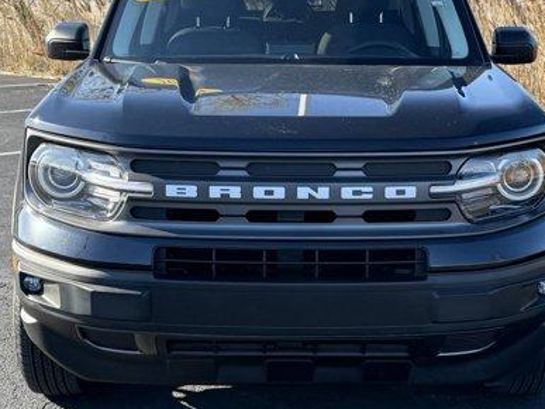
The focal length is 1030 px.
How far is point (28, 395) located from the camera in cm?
383

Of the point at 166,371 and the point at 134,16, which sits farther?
the point at 134,16

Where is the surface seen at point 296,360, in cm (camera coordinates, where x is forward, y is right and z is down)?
(308, 7, 46)

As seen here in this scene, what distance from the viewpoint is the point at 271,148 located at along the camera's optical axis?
9.92ft

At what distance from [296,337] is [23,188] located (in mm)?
1024

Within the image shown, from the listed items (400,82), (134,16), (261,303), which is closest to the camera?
(261,303)

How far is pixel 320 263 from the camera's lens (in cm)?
299

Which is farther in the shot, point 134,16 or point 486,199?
point 134,16

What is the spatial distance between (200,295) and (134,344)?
298 mm

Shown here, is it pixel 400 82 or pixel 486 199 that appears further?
pixel 400 82

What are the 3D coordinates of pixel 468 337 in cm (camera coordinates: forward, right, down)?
(309, 58, 40)

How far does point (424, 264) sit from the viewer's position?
300 centimetres

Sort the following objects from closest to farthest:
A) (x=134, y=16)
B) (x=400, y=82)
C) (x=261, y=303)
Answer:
(x=261, y=303) < (x=400, y=82) < (x=134, y=16)

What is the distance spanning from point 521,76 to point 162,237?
29.3 feet

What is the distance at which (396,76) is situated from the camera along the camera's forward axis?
3849 mm

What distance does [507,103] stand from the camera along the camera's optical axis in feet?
11.2

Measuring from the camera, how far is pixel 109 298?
9.93ft

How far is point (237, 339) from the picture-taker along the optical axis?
3017 mm

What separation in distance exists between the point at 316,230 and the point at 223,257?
0.92 ft

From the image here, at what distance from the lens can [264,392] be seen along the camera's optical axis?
3.86 metres

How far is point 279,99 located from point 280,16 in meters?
1.24

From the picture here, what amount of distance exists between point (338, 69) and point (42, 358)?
1.55 m

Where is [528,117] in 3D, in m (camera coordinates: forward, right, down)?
(3.32, 0.83, -0.28)
